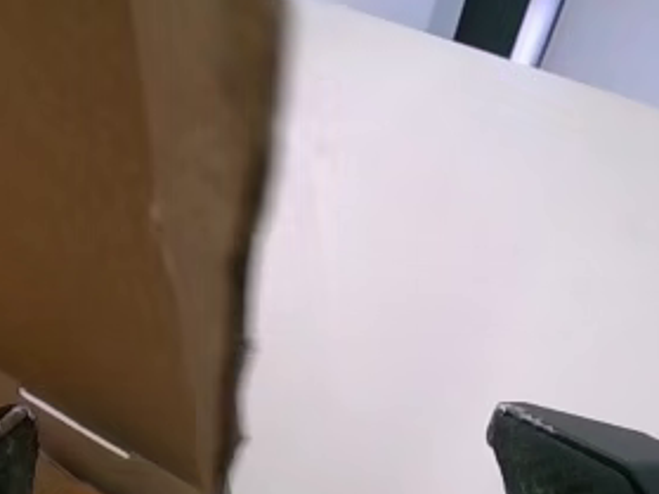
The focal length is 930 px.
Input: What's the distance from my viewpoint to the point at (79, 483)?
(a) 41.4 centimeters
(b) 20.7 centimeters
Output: b
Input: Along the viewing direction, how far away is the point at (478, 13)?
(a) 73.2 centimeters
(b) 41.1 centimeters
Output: a
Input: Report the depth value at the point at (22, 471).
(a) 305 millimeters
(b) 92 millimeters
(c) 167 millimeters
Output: b
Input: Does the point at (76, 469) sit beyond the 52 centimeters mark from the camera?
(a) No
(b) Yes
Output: a
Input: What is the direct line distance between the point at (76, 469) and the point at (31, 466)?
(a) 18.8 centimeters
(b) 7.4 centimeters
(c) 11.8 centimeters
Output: c
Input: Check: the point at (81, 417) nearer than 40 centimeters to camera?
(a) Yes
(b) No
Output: a
